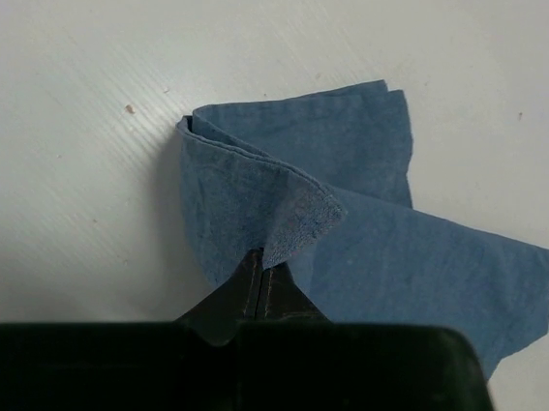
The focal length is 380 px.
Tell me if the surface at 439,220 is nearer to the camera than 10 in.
No

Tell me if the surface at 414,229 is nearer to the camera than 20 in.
Yes

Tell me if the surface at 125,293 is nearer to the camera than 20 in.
Yes

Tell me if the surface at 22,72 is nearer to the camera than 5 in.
No

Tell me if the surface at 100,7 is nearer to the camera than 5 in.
No

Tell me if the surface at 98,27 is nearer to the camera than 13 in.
Yes

